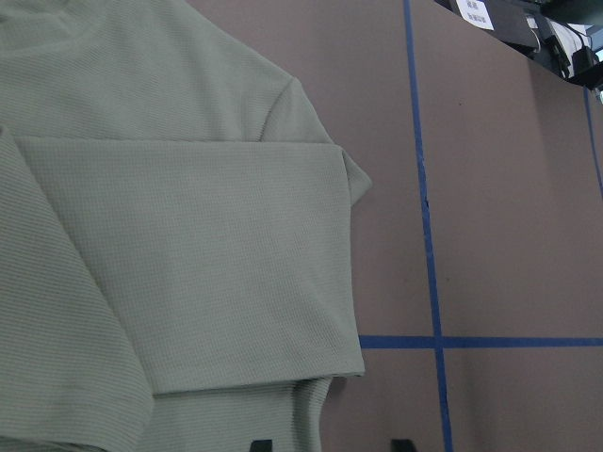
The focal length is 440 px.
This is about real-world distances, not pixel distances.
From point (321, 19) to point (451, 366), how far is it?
33.4 centimetres

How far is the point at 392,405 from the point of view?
333 millimetres

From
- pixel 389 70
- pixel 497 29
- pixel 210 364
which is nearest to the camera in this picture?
pixel 210 364

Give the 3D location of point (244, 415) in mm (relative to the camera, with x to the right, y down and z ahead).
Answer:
(-35, 114, 268)

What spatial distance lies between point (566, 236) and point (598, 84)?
0.355 meters

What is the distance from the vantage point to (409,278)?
0.380 metres

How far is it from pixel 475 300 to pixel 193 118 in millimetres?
306

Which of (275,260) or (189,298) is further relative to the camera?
(275,260)

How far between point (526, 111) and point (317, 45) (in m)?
0.344

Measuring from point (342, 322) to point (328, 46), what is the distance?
24.9 cm

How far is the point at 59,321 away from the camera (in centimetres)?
21.9

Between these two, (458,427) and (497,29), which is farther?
(497,29)

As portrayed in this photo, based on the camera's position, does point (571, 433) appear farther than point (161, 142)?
Yes

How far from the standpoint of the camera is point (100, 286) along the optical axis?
238mm

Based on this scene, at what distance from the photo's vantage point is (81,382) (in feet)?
0.723

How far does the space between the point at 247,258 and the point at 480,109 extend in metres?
0.374

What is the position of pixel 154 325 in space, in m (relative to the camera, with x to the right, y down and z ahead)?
(-0.084, 0.055, 0.250)

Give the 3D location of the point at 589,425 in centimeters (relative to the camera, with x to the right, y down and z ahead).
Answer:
(31.2, 21.4, 47.3)

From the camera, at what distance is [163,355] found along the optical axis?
0.817ft

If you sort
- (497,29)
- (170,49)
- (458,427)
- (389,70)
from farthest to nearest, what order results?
(497,29)
(389,70)
(458,427)
(170,49)

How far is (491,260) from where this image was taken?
45.3 cm

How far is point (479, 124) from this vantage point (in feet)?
1.674

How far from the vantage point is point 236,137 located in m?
0.320
